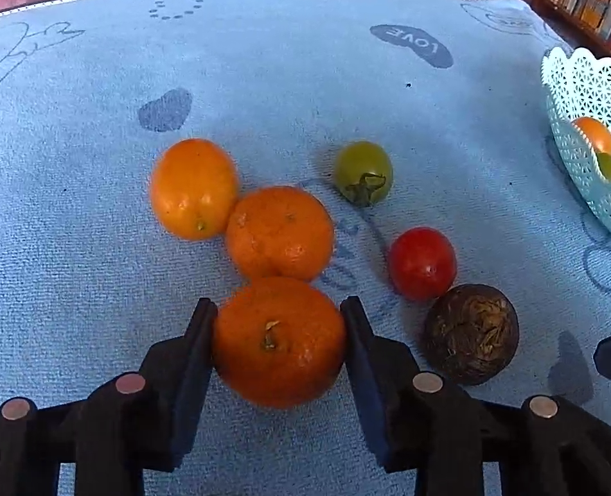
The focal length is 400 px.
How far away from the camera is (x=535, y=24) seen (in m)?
0.393

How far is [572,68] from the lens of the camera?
9.30 inches

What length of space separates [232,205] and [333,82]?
0.440 ft

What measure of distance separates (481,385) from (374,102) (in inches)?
6.77

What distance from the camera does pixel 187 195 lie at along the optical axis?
0.139 meters

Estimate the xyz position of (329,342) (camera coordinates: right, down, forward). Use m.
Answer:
(0.007, 0.025, 0.103)

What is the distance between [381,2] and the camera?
1.129ft

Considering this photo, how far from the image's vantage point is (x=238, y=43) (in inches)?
9.87

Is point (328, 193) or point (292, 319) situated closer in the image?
point (292, 319)

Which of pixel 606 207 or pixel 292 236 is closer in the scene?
pixel 292 236

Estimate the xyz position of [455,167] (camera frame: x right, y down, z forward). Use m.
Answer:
(0.085, -0.044, 0.209)

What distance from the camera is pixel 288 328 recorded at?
0.328ft

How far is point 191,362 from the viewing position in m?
0.090

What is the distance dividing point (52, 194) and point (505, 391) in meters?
0.216

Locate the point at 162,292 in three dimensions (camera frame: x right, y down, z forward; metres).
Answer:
(-0.054, 0.018, 0.143)

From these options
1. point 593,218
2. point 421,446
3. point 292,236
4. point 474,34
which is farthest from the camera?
point 474,34

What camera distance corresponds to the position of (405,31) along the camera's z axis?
305 mm

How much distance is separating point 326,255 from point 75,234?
0.342 ft

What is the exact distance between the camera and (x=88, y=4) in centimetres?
27.4

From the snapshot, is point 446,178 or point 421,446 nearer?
point 421,446

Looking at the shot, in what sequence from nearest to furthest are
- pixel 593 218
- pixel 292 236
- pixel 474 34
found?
pixel 292 236, pixel 593 218, pixel 474 34

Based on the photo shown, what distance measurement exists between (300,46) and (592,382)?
27.8 centimetres

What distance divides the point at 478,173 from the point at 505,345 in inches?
4.46
